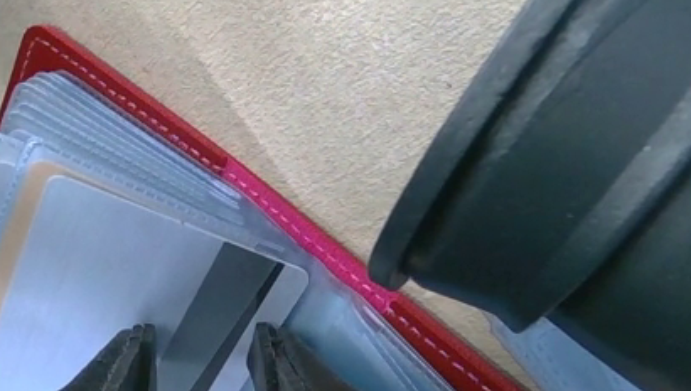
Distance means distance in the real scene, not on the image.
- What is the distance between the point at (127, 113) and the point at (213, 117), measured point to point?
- 2.0 cm.
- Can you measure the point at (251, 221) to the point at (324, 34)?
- 3.9 cm.
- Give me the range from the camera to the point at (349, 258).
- 14.5 cm.
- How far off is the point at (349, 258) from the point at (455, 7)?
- 5.0 cm.
